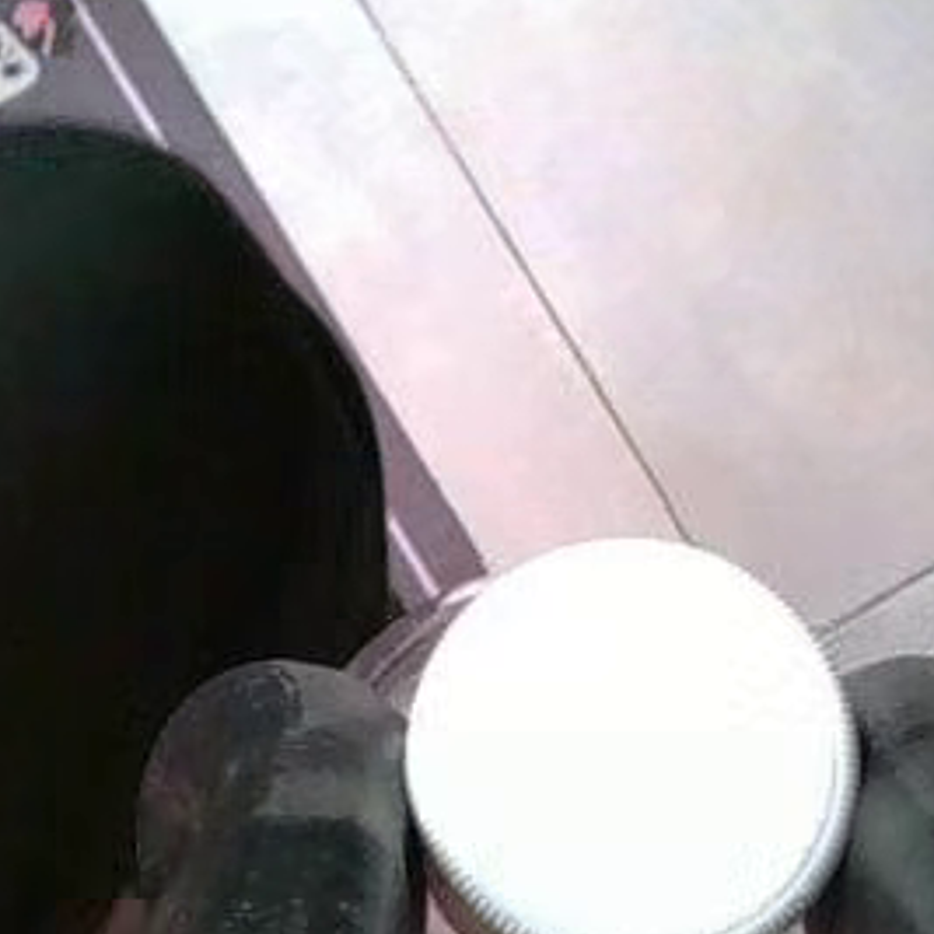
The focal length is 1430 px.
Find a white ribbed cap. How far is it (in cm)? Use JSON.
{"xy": [631, 736], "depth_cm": 8.7}
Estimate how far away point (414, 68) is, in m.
0.667
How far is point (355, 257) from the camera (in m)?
0.684
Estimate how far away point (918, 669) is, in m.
0.099
